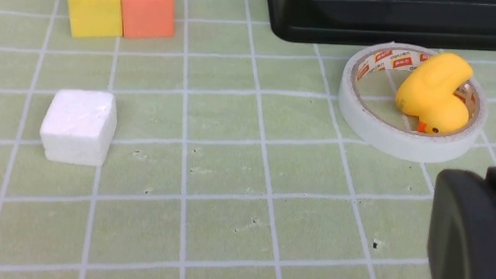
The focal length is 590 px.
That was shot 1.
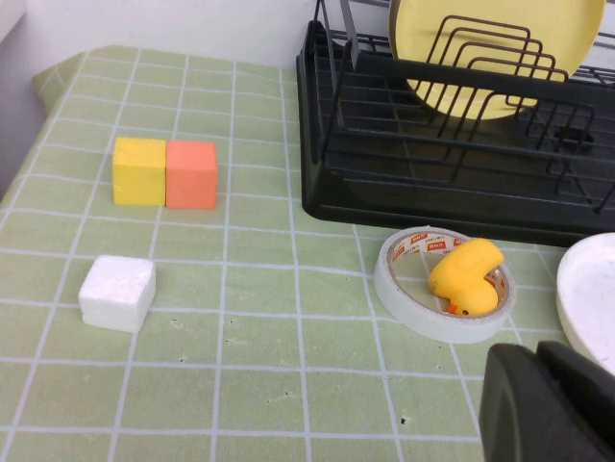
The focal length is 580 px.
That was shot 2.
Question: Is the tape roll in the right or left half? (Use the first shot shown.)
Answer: right

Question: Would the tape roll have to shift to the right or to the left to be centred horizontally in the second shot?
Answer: left

